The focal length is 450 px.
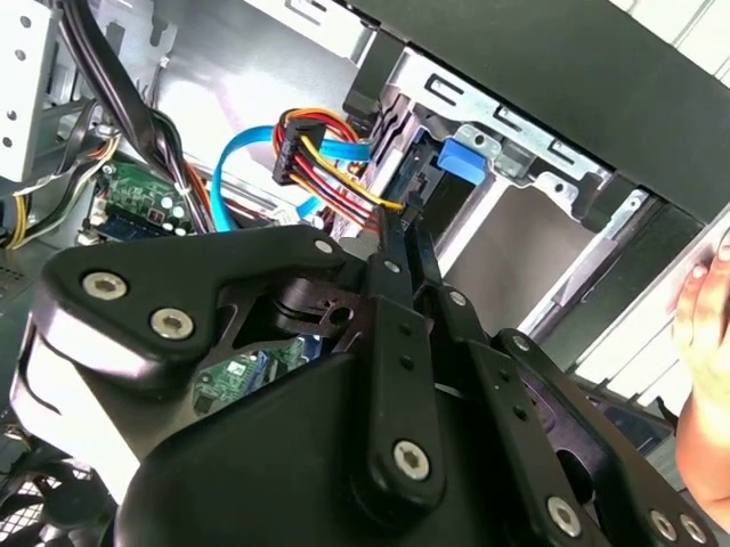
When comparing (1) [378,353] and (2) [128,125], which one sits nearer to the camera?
(1) [378,353]

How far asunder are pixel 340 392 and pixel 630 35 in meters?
0.129

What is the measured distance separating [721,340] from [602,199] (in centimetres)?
27.6

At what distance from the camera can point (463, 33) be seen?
0.127m

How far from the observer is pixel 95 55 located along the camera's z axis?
169 millimetres

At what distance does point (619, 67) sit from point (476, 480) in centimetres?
12.4

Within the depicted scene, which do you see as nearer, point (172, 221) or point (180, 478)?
point (180, 478)

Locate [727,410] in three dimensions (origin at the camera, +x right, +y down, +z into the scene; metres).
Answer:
(0.311, 0.120, 0.382)

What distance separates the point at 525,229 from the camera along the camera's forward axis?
0.251 metres

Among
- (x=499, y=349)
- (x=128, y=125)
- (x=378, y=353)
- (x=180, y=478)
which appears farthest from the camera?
(x=128, y=125)

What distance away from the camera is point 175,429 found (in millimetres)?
68

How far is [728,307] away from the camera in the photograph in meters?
0.337

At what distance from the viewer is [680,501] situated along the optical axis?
0.278 feet

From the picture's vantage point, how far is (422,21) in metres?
0.126

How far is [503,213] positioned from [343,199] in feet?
0.509

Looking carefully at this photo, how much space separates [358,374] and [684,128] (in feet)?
0.436

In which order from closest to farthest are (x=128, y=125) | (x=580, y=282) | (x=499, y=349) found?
(x=499, y=349)
(x=580, y=282)
(x=128, y=125)

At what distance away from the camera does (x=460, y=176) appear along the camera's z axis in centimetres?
15.9

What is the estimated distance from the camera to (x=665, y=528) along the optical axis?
0.250 ft

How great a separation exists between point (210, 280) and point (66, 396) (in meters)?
0.029

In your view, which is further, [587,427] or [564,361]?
[564,361]

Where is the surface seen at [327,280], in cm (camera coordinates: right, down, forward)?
(-0.9, 0.2, 10.8)

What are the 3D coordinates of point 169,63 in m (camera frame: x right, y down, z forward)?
(-0.124, -0.133, 0.286)
